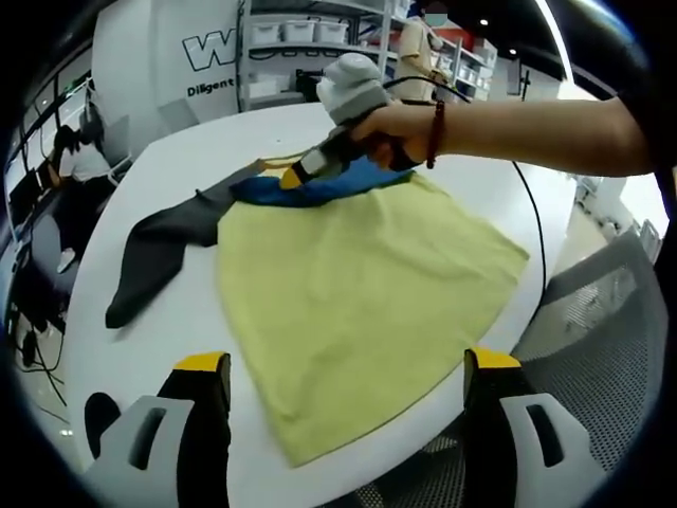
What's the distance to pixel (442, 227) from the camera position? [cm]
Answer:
approximately 28.6 cm
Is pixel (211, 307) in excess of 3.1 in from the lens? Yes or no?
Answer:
yes
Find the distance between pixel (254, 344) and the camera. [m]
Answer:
approximately 0.164 m
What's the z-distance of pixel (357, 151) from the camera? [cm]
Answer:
approximately 23.4 cm
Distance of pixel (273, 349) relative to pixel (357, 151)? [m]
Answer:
approximately 0.217 m
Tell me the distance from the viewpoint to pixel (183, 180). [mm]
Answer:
approximately 356 mm
